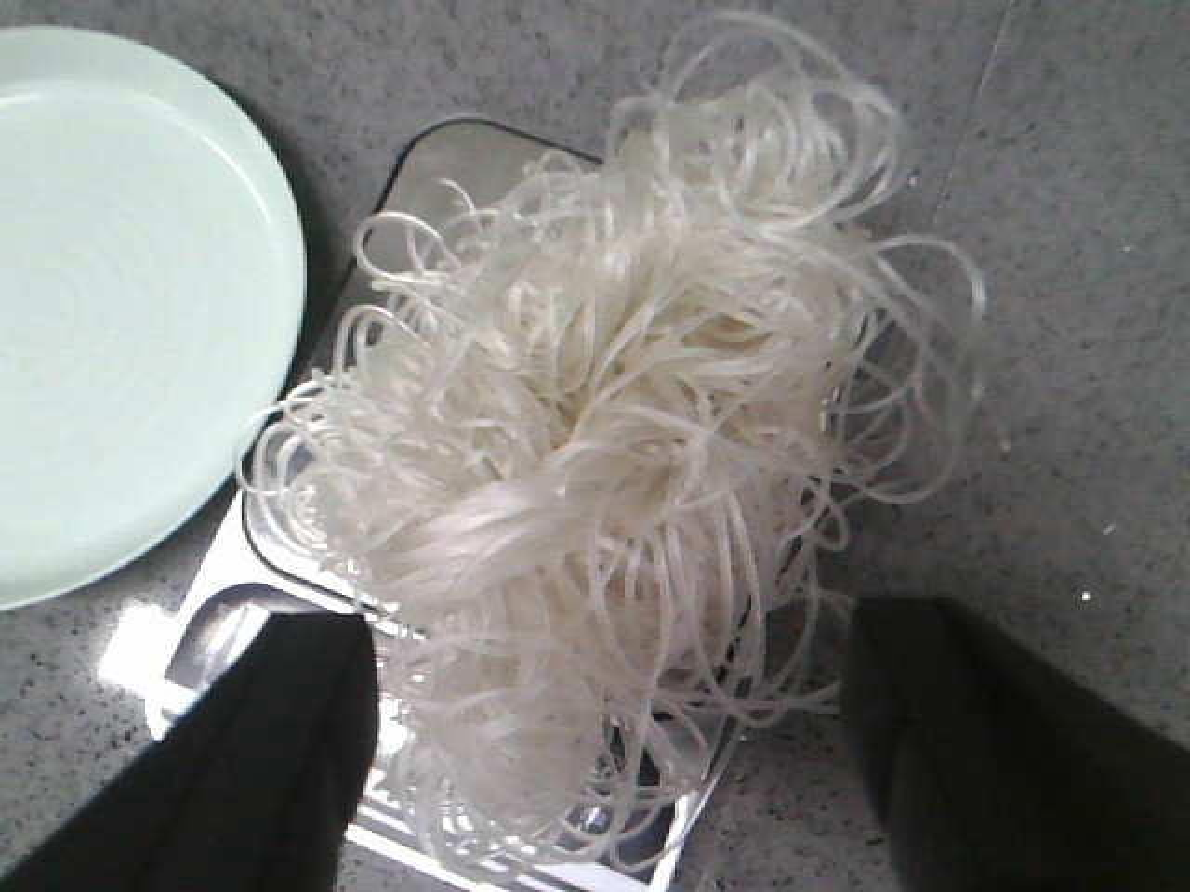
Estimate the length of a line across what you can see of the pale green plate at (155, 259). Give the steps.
Physical size ≈ 15.9 cm
Edges: (152, 51), (152, 545)
Size in the image = 545 − 51 = 494 px
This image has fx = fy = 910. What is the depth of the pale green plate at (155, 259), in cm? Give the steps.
Distance = focal length × physical size / size in the image = 910 × 15.9 / 494 = 29.3 cm
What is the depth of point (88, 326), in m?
0.29
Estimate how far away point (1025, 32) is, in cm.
32.2
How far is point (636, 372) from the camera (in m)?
0.19
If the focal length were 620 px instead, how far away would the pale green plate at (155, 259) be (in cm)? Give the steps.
Distance = focal length × physical size / size in the image = 620 × 15.9 / 494 = 20.0 cm
